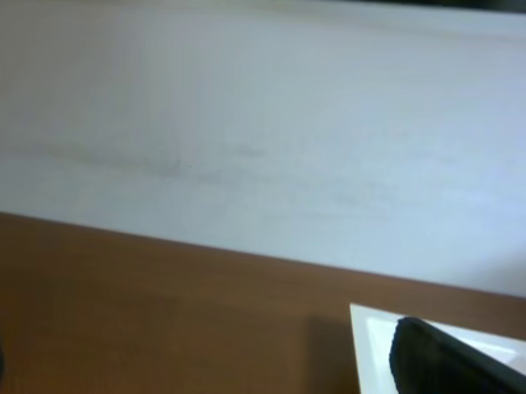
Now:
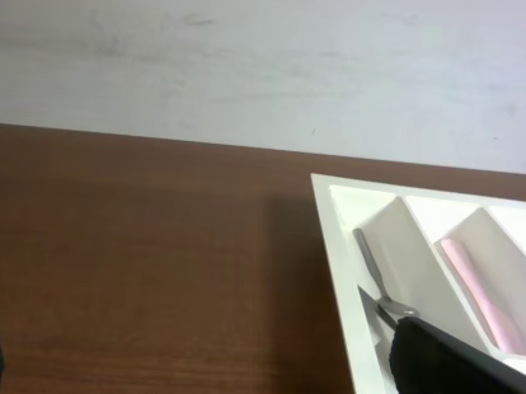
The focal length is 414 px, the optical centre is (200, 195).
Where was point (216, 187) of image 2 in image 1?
[260, 304]
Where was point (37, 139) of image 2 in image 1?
[102, 242]
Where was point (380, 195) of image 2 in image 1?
hidden
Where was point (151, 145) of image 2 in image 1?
[202, 254]
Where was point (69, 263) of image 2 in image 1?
[126, 378]
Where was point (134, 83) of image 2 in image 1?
[190, 198]
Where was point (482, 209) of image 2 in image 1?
[520, 355]
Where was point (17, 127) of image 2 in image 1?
[85, 228]
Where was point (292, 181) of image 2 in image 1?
[332, 301]
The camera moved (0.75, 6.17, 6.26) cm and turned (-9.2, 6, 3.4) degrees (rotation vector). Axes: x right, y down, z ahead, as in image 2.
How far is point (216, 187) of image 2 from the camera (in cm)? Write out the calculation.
In image 1: (260, 304)
Lens distortion: small
With the camera's turn undone = (260, 304) rotated by (9.2, -6, -3.4) degrees = (219, 232)
Disparity in y = 232 − 187 = 45 px
Pixels from centre = 232 − 195 = 37 px
Depth = (focal length × move down − pixels from centre × move ahead) ÷ disparity = (414 × 6.17 − 37 × 6.26) ÷ 45 = (2554.38 − 231.62) ÷ 45 = 2322.76 ÷ 45 = 51.6 cm
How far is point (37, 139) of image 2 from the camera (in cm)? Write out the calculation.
In image 1: (102, 242)
Lens distortion: small
With the camera's turn undone = (102, 242) rotated by (9.2, -6, -3.4) degrees = (57, 183)
Disparity in y = 183 − 139 = 44 px
Pixels from centre = 183 − 195 = -12 px
Depth = (focal length × move down − pixels from centre × move ahead) ÷ disparity = (414 × 6.17 − (-12) × 6.26) ÷ 44 = (2554.38 − (-75.12)) ÷ 44 = 2629.5 ÷ 44 = 59.8 cm
